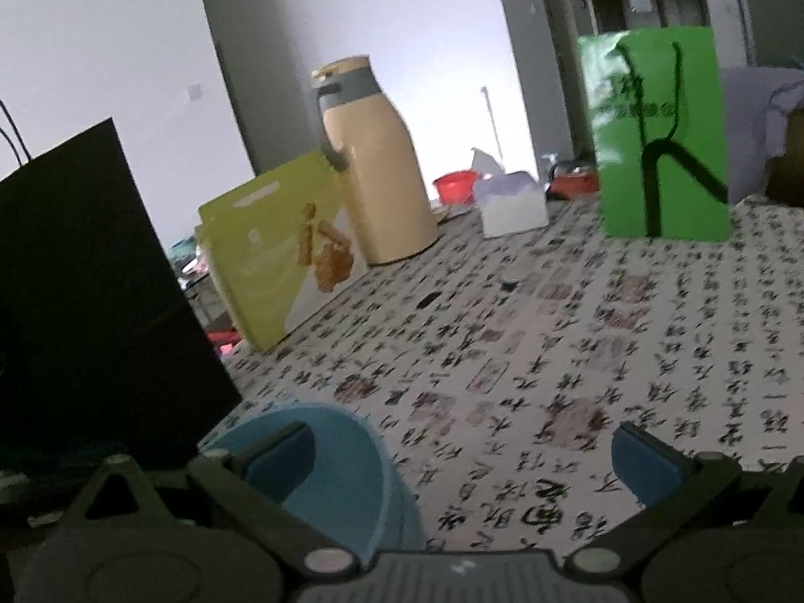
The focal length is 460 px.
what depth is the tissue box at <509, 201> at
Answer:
65.8 cm
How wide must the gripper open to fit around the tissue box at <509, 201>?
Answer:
10.0 cm
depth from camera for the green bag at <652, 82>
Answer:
46.4 cm
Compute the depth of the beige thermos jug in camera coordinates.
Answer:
61.3 cm
